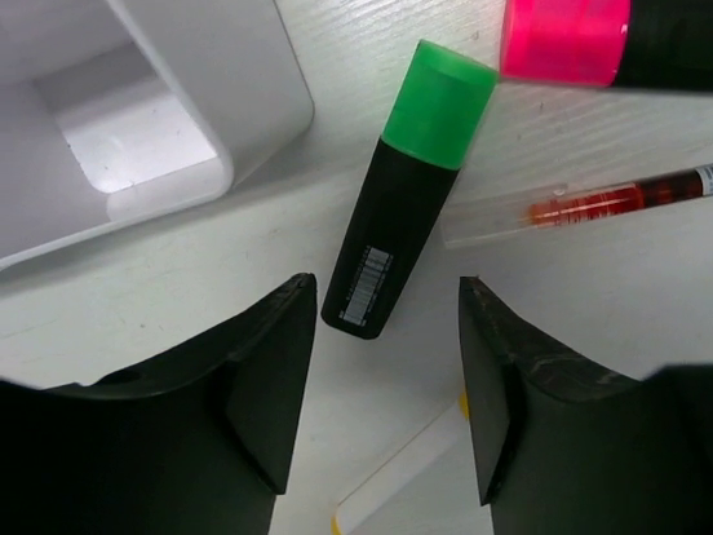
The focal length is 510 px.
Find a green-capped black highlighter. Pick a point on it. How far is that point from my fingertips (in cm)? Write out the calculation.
Where the fingertips would meet: pixel (385, 287), depth ~ 14.9 cm
Green-capped black highlighter: pixel (446, 89), depth ~ 14.7 cm
Forward = object depth - fingertip depth = 14.7 - 14.9 = -0.2 cm
Right of the fingertips ~ 1.8 cm
Down from the fingertips ~ -5.7 cm
Straight-line distance = sqrt(forward**2 + right**2 + down**2) = sqrt((-0.2)**2 + 1.8**2 + (-5.7)**2) = 6.0 cm
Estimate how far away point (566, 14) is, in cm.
13.7
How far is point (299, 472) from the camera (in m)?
0.230
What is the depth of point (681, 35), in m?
0.137
